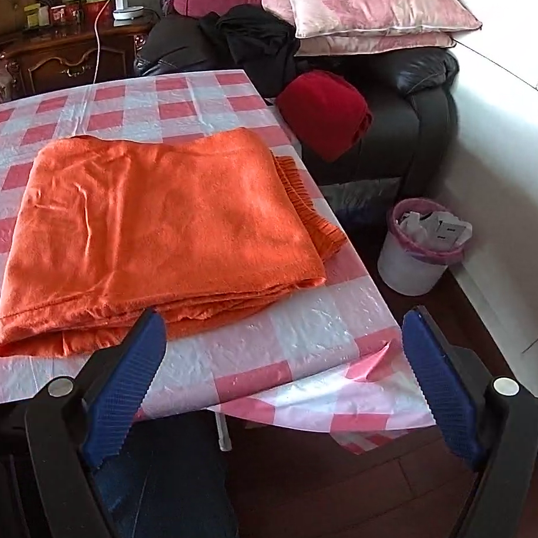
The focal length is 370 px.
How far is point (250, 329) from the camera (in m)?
0.274
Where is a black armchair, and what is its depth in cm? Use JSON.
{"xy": [408, 107], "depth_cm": 91.5}
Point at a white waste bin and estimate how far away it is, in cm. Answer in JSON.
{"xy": [420, 248], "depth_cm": 90.0}
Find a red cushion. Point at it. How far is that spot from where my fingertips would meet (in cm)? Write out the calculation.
Where the fingertips would meet: at (289, 324), depth: about 12.9 cm
Red cushion: at (326, 113), depth: about 75.3 cm
Forward = object depth - fingertip depth = 75.3 - 12.9 = 62.4 cm
Right of the fingertips: about 8.4 cm
Down from the fingertips: about -27.2 cm
Straight-line distance = sqrt(forward^2 + right^2 + down^2) = sqrt(62.4^2 + 8.4^2 + (-27.2)^2) = 68.6 cm
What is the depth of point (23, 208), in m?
0.306
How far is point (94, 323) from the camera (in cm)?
23.2
